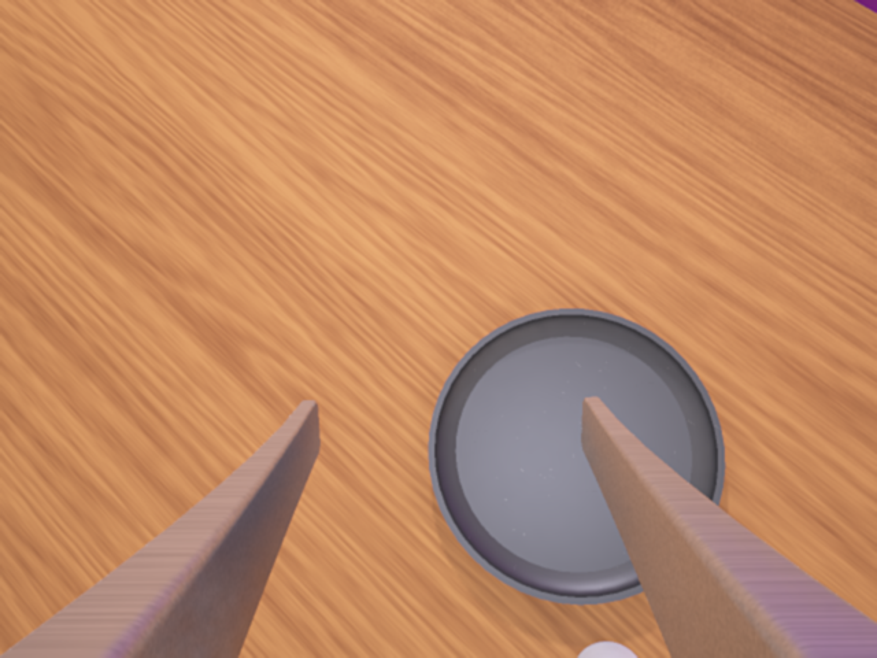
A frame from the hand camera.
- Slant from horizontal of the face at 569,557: 0 degrees
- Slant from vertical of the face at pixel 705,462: 58 degrees
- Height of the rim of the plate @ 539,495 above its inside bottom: 0.008 meters
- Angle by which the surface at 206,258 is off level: 0 degrees
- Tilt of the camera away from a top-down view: 15 degrees
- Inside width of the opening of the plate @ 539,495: 0.129 meters
